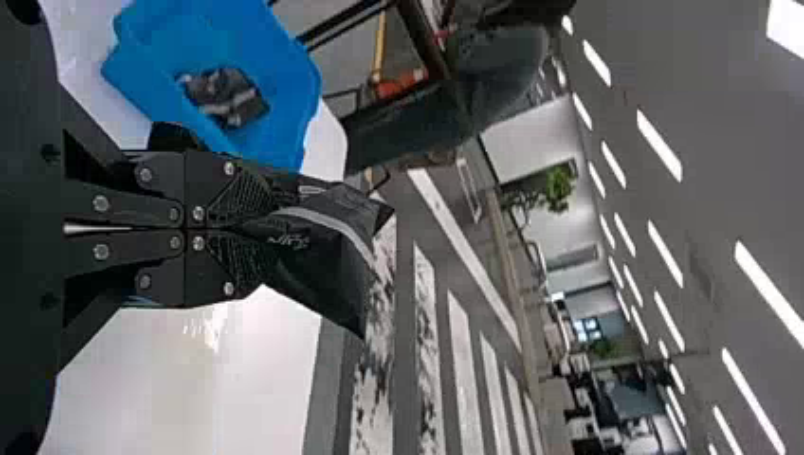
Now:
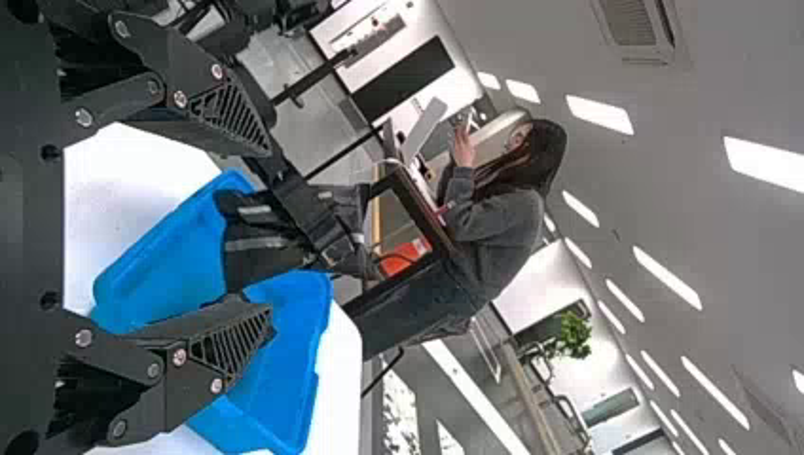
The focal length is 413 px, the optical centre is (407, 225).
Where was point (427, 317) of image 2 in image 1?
[415, 141]
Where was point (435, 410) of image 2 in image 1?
[414, 235]
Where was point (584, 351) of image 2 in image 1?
[562, 207]
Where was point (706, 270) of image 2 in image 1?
[699, 143]
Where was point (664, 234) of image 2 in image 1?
[672, 101]
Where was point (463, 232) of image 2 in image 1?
[462, 61]
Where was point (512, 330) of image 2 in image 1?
[500, 180]
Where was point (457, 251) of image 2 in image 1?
[453, 80]
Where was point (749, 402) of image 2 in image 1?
[690, 265]
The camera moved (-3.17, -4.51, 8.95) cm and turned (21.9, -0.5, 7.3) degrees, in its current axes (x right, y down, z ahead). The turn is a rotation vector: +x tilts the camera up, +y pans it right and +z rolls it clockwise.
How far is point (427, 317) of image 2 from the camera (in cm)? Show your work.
In image 1: (415, 141)
Lens distortion: small
Without the rotation = (415, 141) rotated by (-21.9, 0.5, -7.3) degrees = (418, 300)
Parallax in y = 300 - 317 = -17 px
Pixels from centre = 300 - 225 = 75 px
Depth = (focal length · move down - pixels from centre · move ahead) / parallax = (413 · (-4.51) - 75 · 8.95) / (-17) = (-1862.63 - 671.25) / (-17) = -2533.88 / (-17) = 149.1 cm
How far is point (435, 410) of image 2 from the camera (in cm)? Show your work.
In image 1: (414, 235)
Lens distortion: small
Without the rotation = (414, 235) rotated by (-21.9, 0.5, -7.3) degrees = (430, 401)
Parallax in y = 401 - 410 = -9 px, too small to triangulate
Depth ≈ 319.2 cm
